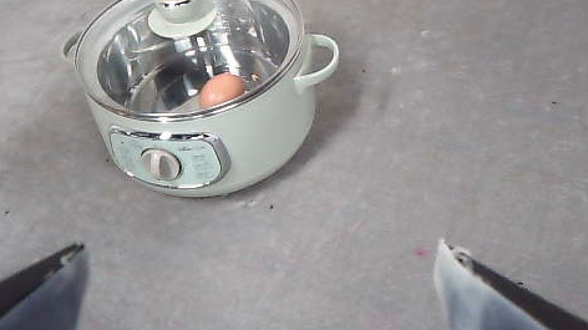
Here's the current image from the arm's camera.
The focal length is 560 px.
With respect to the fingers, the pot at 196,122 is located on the left.
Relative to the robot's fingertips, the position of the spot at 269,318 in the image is lower.
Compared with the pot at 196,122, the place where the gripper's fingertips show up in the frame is lower.
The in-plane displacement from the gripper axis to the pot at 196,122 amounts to 6.8 centimetres left and 8.7 centimetres down.
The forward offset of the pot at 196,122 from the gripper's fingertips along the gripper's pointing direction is 36.3 centimetres.
